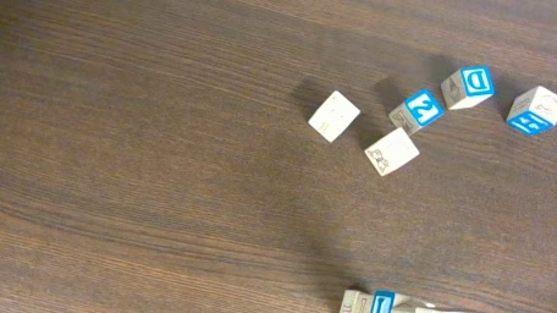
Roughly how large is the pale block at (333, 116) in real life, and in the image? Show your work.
Real size ≈ 4.0 cm
Opposite edges: (319, 133), (348, 100)
Size in the image = √((348 - 319)² + (133 - 100)²) = 44 px
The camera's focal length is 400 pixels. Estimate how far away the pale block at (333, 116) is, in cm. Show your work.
Depth = focal length × real size / size in the image = 400 × 4.0 / 44 = 36.4 cm
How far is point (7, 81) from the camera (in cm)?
37.6
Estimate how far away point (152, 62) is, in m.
0.392
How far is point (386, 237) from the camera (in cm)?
38.0
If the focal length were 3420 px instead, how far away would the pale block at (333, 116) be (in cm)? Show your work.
Depth = focal length × real size / size in the image = 3420 × 4.0 / 44 = 310.9 cm
